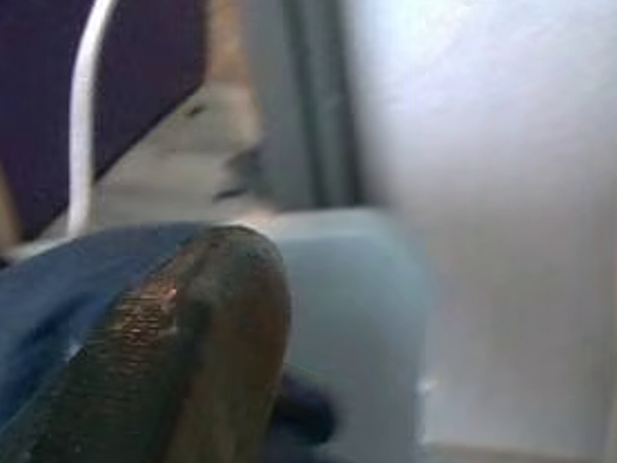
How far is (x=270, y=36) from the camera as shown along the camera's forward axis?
756mm

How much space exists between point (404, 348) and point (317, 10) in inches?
14.49

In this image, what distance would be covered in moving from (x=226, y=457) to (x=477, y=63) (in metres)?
0.717

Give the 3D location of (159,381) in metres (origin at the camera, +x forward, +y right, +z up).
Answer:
(0.070, -0.011, -0.011)

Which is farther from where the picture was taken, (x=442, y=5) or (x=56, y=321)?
(x=442, y=5)

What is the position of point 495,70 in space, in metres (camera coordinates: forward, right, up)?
(0.758, 0.161, 0.139)

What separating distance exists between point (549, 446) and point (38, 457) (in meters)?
0.961

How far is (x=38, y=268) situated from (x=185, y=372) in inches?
8.19

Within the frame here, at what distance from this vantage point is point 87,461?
0.209ft

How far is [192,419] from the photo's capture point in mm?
70

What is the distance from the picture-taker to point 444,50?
0.765m

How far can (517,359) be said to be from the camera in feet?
2.989

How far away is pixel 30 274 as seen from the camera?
26.9cm

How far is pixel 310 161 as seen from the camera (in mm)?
816

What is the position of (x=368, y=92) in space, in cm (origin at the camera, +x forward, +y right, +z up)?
(81.1, 5.6, 12.6)

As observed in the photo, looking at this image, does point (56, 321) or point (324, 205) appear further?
point (324, 205)

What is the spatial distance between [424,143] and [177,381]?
30.10 inches

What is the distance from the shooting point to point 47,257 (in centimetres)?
27.3

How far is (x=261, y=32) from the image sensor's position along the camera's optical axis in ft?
2.487

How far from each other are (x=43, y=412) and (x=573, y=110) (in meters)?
0.735
